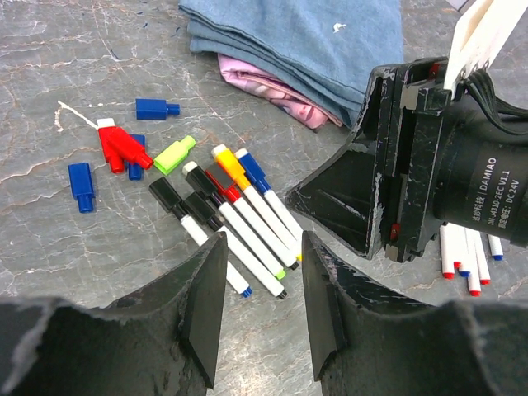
Operator: nearer the camera? the white pen barrel located at x=232, y=216 or the blue cloth located at x=286, y=37
Reply in plain English.
Robot: Between the white pen barrel located at x=232, y=216 and the blue cloth located at x=286, y=37, the one more in the foreground is the white pen barrel.
Operator: distance the green cap located at x=176, y=152 and the white pen barrel located at x=232, y=216
Reply in plain English.
Robot: In the real scene, the green cap located at x=176, y=152 and the white pen barrel located at x=232, y=216 are separated by 6.4 centimeters, point to point.
Operator: Whats the length of the blue cap located at x=81, y=185
Reply in plain English.
Robot: The longest side of the blue cap located at x=81, y=185 is approximately 3.4 centimeters.
